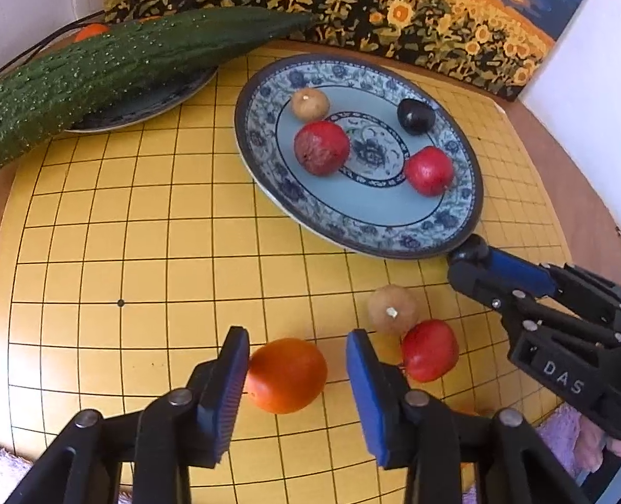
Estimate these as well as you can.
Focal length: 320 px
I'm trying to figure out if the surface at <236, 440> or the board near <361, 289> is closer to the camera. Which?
The surface at <236, 440>

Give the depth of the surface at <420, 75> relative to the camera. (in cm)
About 28.2 centimeters

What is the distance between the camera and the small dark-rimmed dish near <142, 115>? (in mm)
About 163 millimeters

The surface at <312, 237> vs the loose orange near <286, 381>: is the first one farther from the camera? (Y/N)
Y

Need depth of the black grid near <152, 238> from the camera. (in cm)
About 15.0 centimeters

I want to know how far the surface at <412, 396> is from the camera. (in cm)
About 7.8 centimeters

